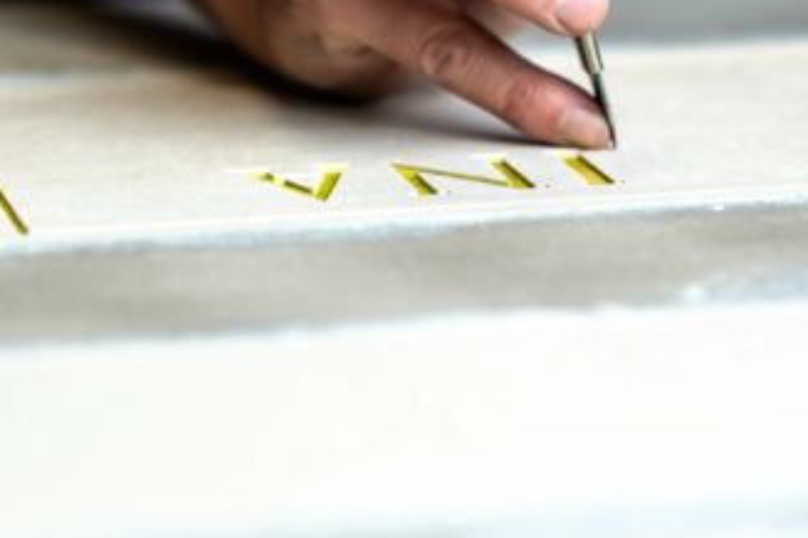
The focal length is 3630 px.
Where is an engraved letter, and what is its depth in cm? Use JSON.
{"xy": [431, 191], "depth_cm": 104.9}
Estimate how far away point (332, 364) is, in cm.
90.8
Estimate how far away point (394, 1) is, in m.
1.11
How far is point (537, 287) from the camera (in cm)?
96.1
